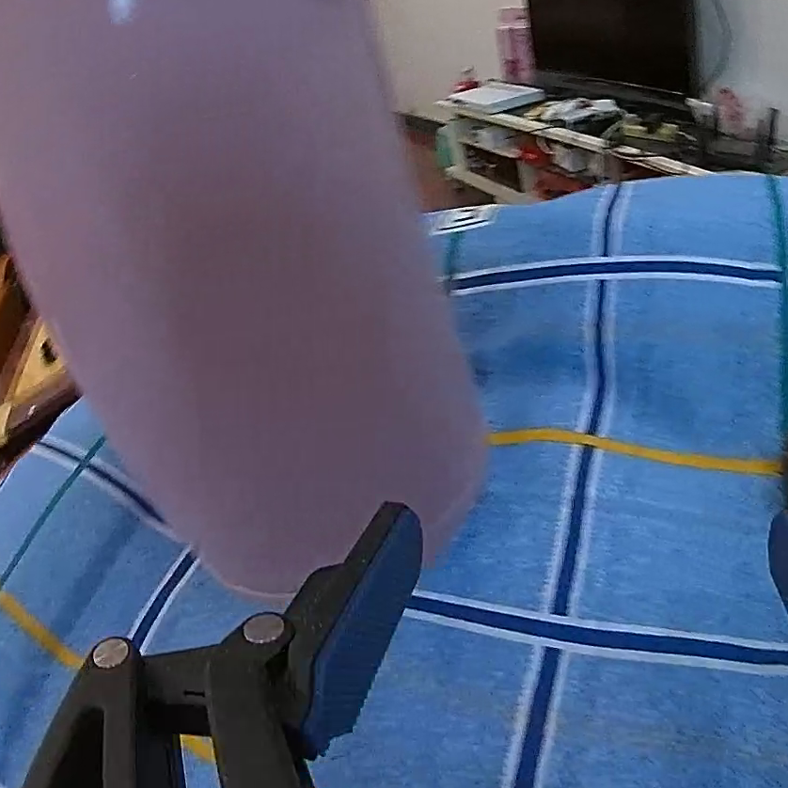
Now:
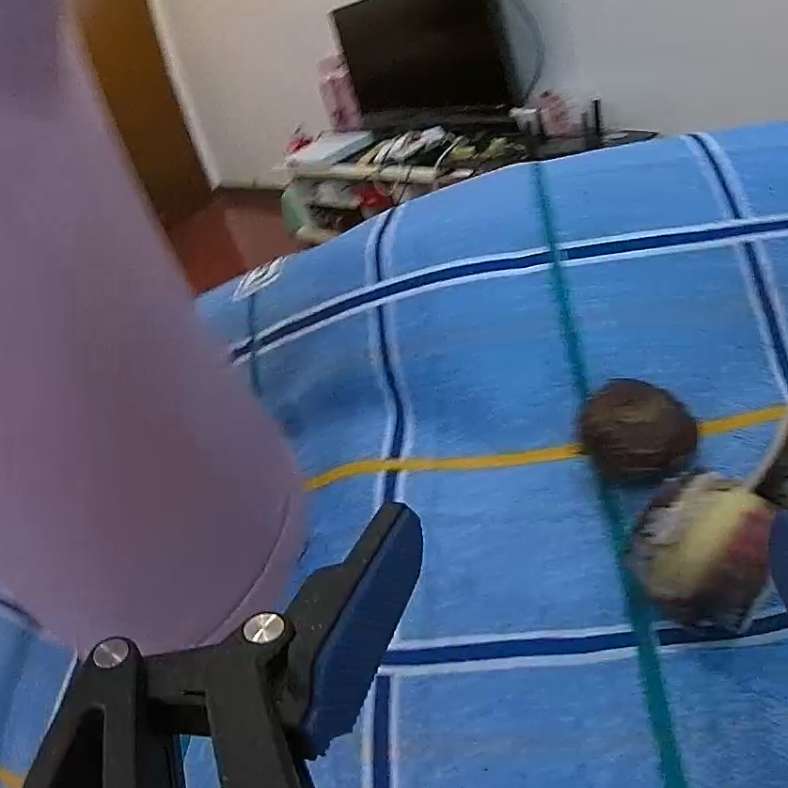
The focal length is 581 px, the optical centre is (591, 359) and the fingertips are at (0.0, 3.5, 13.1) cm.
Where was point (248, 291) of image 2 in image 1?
[451, 229]
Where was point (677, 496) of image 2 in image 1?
out of view
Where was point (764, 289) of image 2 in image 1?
out of view
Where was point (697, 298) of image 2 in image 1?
out of view
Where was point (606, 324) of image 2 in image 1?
out of view
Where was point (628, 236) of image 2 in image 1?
out of view
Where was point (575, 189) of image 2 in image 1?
out of view
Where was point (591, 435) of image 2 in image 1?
out of view
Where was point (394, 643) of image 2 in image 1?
[566, 622]
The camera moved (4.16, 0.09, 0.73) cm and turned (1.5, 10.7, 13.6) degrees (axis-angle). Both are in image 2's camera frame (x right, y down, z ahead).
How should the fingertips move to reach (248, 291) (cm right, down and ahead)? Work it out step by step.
Match in image 1: (451, 229)
Lens distortion: too large to triangulate
Depth by eye ≈ 26.1 cm
Right of the camera ≈ -17.8 cm
Down from the camera ≈ -3.5 cm
From the fingertips = (right, down, depth) − fingertips = (-17.8, -3.5, 26.1) − (0.0, 3.5, 13.1) = (-17.8, -7.0, 13.0) cm
Between the fingers? no
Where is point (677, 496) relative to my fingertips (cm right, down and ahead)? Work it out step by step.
Match in image 1: out of view, so can't triangulate
Depth by eye ≈ 14.4 cm
Right of the camera = (x − centre x) × depth ÷ focal length = (677 − 591) × 14.4 ÷ 581 = 2.1 cm
Down from the camera = (y − centre y) × depth ÷ focal length = (496 − 359) × 14.4 ÷ 581 = 3.4 cm
From the fingertips = (right, down, depth) − fingertips = (2.1, 3.4, 14.4) − (0.0, 3.5, 13.1) = (2.1, -0.1, 1.3) cm
Between the fingers? maybe
